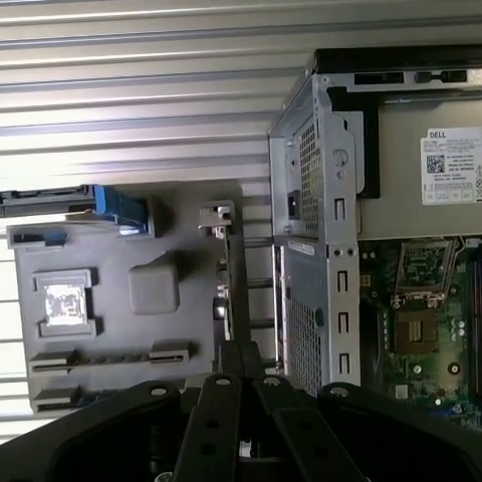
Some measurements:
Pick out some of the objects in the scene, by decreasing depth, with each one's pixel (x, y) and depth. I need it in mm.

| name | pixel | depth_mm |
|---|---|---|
| gray plastic tray | [124, 348] | 375 |
| silver CPU chip | [65, 304] | 362 |

